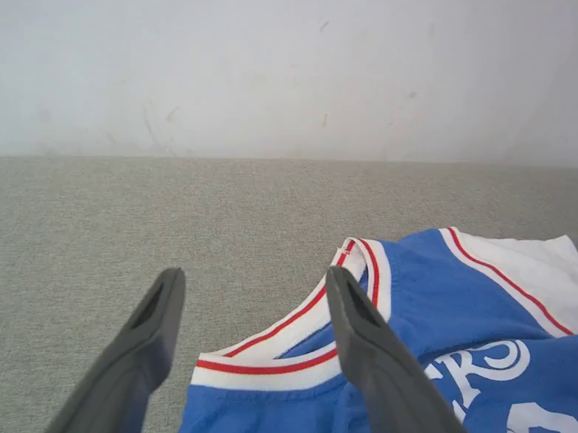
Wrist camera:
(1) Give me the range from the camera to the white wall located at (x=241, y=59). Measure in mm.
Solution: 481 millimetres
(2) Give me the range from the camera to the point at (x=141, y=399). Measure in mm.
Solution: 69 millimetres
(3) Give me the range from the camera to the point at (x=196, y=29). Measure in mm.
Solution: 446 millimetres
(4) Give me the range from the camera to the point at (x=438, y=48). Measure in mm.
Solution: 507 millimetres
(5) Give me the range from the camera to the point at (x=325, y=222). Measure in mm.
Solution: 355 millimetres
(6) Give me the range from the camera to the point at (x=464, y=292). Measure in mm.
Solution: 293 millimetres
